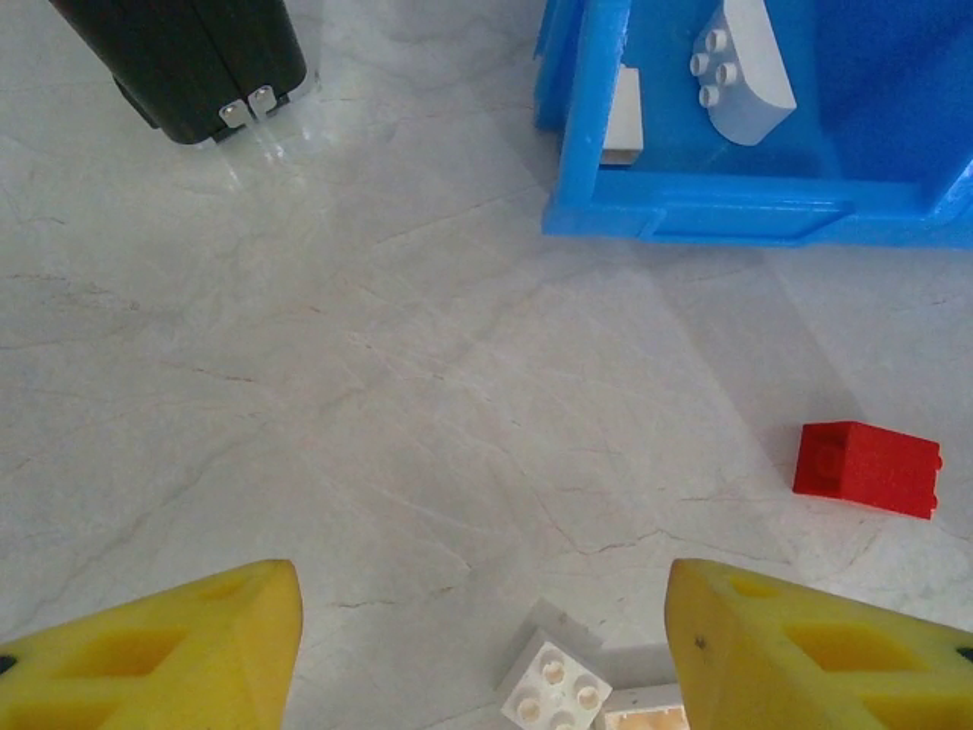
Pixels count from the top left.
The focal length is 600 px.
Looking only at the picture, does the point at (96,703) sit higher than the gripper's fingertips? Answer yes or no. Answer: no
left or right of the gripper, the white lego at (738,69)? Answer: right
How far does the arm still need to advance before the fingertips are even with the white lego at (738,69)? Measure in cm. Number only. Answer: 21.0
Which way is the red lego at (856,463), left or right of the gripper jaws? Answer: right
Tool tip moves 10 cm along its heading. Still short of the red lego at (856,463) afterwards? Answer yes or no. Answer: yes
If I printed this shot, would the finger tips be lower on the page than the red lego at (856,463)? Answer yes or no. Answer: yes
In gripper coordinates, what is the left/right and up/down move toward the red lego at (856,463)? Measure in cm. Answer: 14.9 right and 6.4 down
